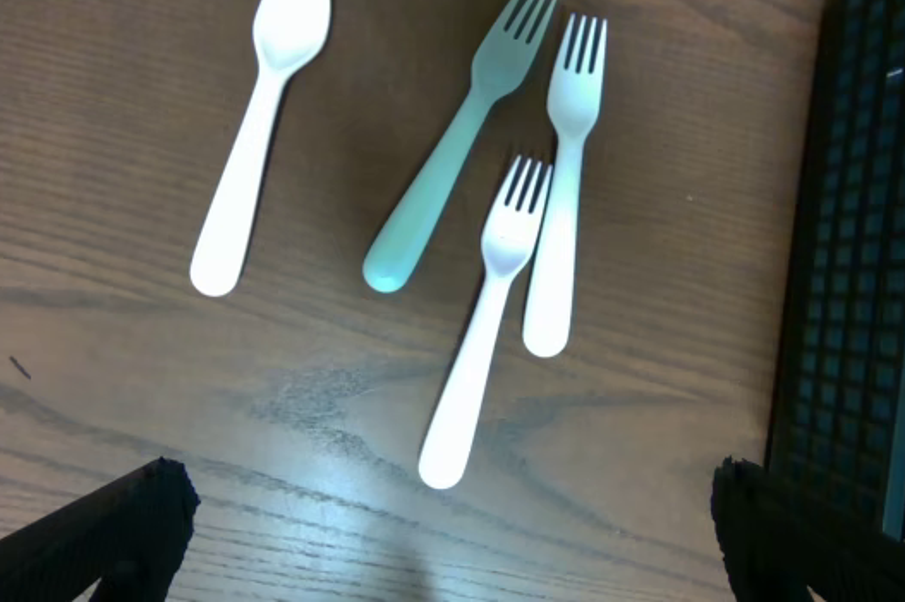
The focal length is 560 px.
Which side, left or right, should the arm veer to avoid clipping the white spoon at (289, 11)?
right
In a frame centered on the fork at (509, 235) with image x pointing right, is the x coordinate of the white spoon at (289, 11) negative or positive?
negative
